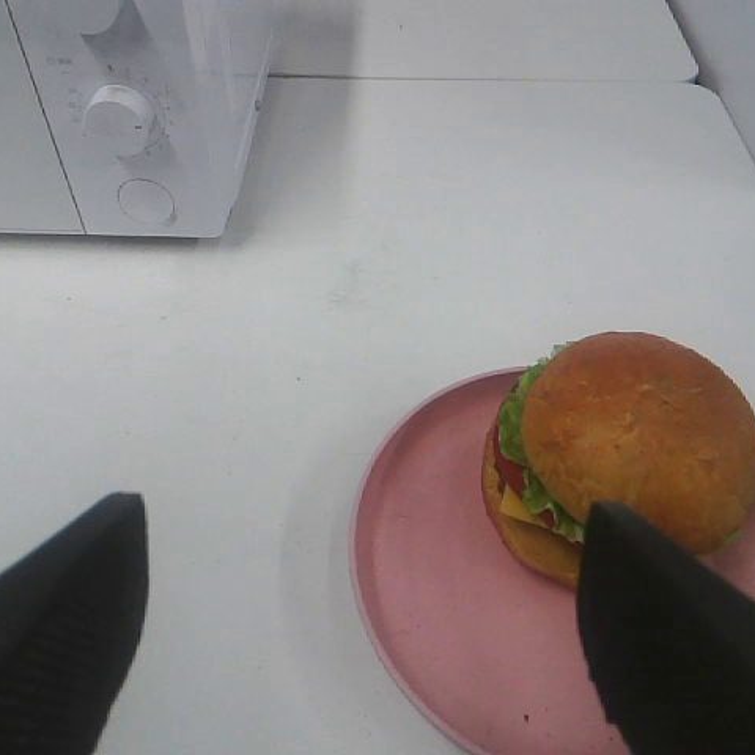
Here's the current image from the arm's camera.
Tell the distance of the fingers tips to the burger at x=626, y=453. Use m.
0.214 metres

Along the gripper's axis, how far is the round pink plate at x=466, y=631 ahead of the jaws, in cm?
18.4 centimetres

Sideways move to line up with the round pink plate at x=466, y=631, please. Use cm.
right 4.6 centimetres

